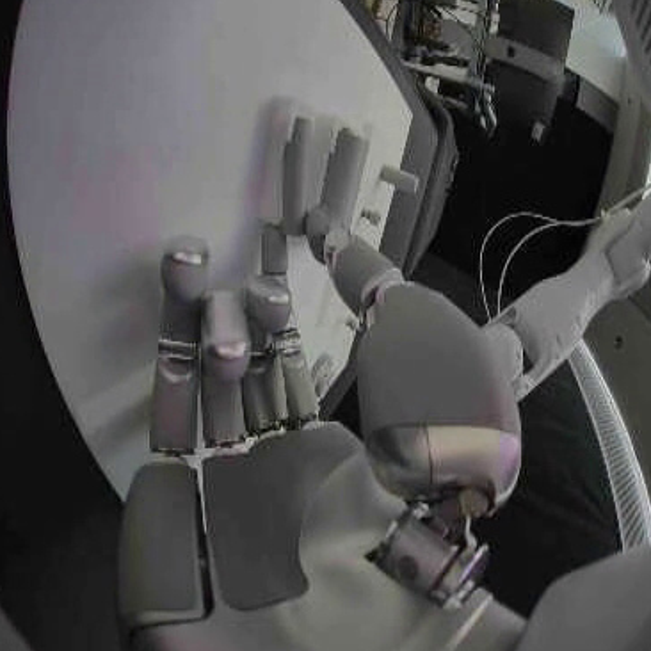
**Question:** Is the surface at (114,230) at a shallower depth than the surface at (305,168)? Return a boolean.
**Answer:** true

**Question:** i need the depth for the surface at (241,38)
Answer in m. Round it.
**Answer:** 0.07

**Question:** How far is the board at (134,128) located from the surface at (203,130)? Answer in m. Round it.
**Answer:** 0.03

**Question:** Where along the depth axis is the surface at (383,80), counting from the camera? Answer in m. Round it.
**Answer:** 0.18

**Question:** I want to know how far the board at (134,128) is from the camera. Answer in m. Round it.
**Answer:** 0.05

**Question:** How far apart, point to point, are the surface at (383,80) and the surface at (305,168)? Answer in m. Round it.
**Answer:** 0.15

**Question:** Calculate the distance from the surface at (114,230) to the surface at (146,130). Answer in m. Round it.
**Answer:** 0.03

